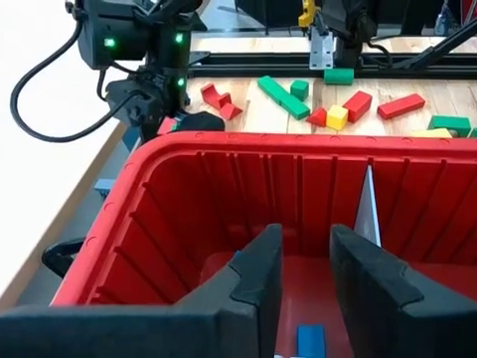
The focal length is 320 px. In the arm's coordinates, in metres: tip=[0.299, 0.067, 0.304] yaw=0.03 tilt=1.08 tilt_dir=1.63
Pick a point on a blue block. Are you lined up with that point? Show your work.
Blue block: at (310, 333)
Spot straight below the gripper: below the picture
Gap right in the picture ≈ 0.008 m
Gap up in the picture ≈ 0.049 m
Picture right, in the arm's axes = (cos(yaw), sin(yaw)) = (cos(0.03), sin(0.03)) = (1.000, 0.030)
Picture up, in the arm's axes = (-sin(yaw), cos(yaw)) = (-0.030, 1.000)
Move = gap right * picture right + gap up * picture up = 0.008 * (1.000, 0.030) + 0.049 * (-0.030, 1.000) = (0.007, 0.049) m
Goal = tip + move = (0.299, 0.067) + (0.007, 0.049) = (0.306, 0.116) m
Distance to move = sqrt(0.007^2 + 0.049^2) = 0.049 m
Lined up (within 0.02 m)? 0.049 >= 0.02, so no
